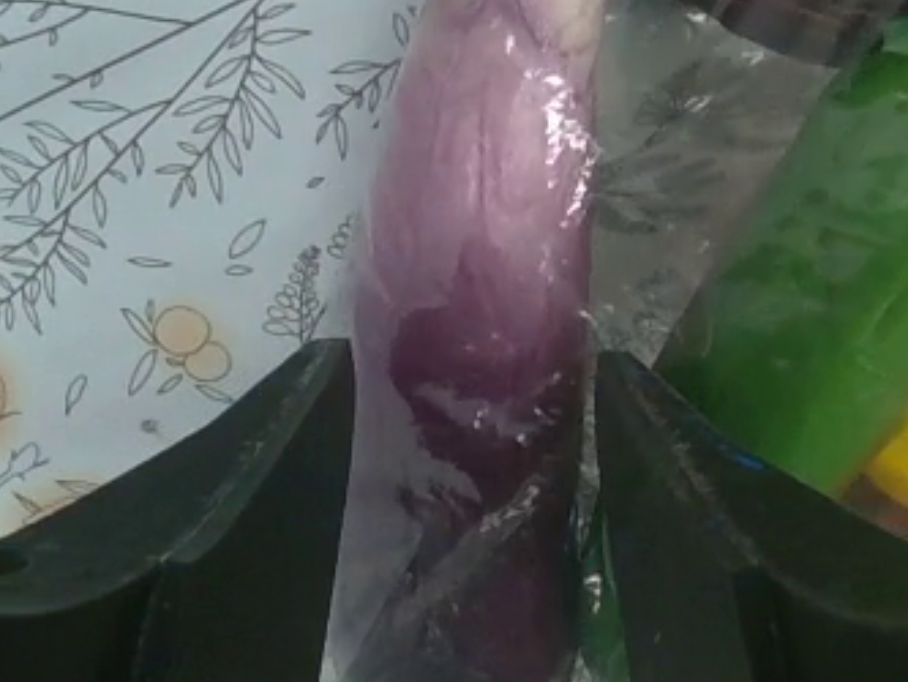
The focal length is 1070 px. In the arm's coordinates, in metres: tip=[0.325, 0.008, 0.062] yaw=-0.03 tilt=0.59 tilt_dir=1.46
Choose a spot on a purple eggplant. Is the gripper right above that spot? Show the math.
Purple eggplant: at (475, 205)
Where the gripper would land: (470, 371)
Offset right in the picture ≈ 0.000 m
Offset up in the picture ≈ 0.026 m
Picture right, in the arm's axes = (cos(yaw), sin(yaw)) = (cos(-0.03), sin(-0.03)) = (1.000, -0.030)
Picture up, in the arm's axes = (-sin(yaw), cos(yaw)) = (0.030, 1.000)
Move = offset right × picture right + offset up × picture up = 0.000 × (1.000, -0.030) + 0.026 × (0.030, 1.000) = (0.001, 0.026) m
New position = tip + move = (0.325, 0.008) + (0.001, 0.026) = (0.326, 0.034) m
Length of the move = √(0.001² + 0.026²) = 0.026 m
Lined up (within 0.02 m)? 0.026 ≥ 0.02, so no
